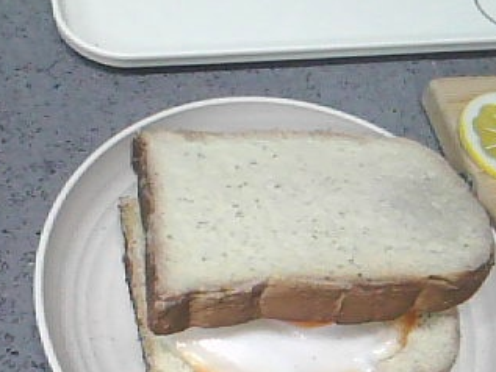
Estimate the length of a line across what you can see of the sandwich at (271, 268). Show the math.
True size ≈ 14.4 cm
Edge pixels: (130, 295), (489, 227)
Apparent size = √((489 − 130)² + (295 − 227)²) = 365 px
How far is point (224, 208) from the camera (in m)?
0.294
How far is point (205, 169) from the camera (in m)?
0.312
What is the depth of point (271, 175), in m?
0.313
